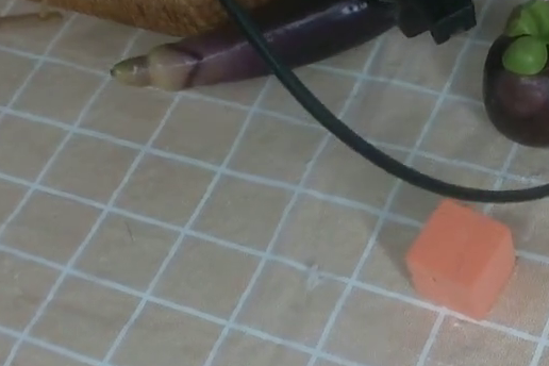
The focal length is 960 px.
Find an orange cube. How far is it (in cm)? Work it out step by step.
Pixel: (459, 258)
Edges: (439, 304), (484, 214)
Size in pixels = √((484 - 439)² + (304 - 214)²) = 101 px
Physical size ≈ 4.7 cm
Distance = focal length × physical size / size in pixels = 960 × 4.7 / 101 = 44.7 cm
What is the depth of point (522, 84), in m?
0.449
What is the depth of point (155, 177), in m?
0.522
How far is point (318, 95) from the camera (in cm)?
53.3
